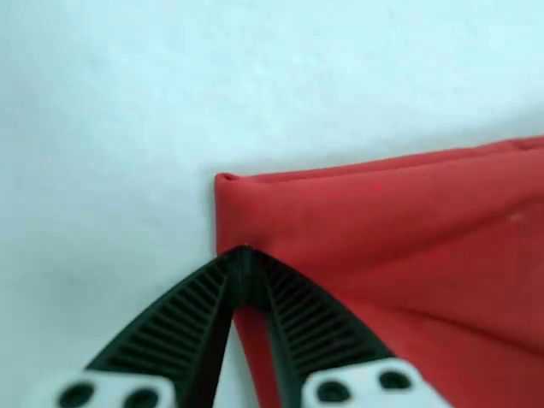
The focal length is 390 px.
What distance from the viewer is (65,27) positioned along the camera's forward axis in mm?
113

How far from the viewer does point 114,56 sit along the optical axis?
0.114 meters

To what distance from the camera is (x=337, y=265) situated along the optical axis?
12.4 cm

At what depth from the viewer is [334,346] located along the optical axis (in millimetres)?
86

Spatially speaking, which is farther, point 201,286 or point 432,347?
point 432,347

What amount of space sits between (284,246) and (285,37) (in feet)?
0.207

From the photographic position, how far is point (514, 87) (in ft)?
0.378

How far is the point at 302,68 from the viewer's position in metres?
0.114

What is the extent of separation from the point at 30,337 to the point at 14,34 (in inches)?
3.94

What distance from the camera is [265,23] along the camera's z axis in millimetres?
112

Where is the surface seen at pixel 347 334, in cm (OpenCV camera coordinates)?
(1.8, 3.1, 9.1)

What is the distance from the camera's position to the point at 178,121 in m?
0.118

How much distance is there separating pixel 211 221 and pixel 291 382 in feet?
0.196

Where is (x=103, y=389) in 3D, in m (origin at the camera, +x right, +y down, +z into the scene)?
(-0.031, 0.034, 0.072)

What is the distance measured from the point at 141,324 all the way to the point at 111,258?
44 mm

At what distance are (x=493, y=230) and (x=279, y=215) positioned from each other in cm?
6.8

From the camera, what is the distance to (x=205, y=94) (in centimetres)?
11.6

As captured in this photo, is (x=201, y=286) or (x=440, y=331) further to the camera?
(x=440, y=331)

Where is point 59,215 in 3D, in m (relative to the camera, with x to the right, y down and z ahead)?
(-0.069, 0.004, 0.126)
